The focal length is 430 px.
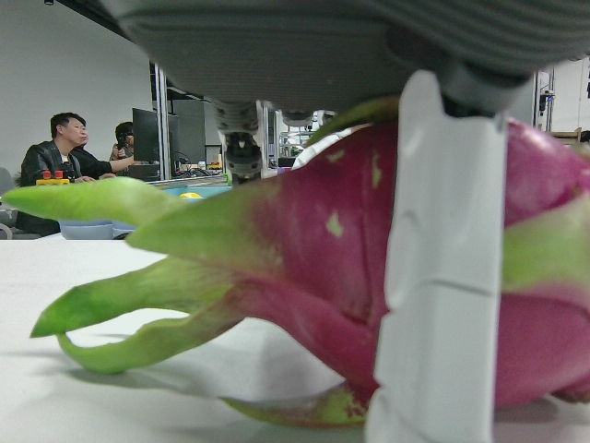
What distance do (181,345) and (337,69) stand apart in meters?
0.106

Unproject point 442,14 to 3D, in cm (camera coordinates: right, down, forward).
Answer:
(2.3, -3.2, 6.6)

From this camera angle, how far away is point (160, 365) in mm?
183

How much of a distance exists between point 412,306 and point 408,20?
0.047 meters

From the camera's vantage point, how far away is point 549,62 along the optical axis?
7.0 centimetres

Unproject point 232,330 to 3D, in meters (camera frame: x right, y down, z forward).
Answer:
(-0.032, 0.057, 0.217)

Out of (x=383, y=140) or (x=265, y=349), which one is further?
(x=265, y=349)

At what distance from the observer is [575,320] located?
9.7cm

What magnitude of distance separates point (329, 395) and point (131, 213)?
93 millimetres

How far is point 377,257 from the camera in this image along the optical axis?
0.328 feet

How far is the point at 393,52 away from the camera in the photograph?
0.260ft

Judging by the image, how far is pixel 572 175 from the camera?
0.312ft

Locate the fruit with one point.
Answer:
(304, 249)

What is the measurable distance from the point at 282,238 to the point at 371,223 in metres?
0.024

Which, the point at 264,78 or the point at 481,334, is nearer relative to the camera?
the point at 481,334

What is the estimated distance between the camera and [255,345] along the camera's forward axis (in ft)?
0.656

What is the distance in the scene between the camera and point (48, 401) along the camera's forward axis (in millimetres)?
159
